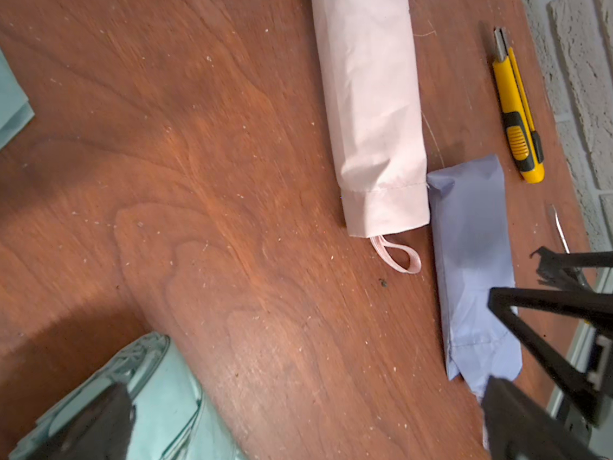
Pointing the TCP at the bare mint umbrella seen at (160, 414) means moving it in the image down.
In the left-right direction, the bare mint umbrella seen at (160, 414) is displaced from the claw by six centimetres to the left.
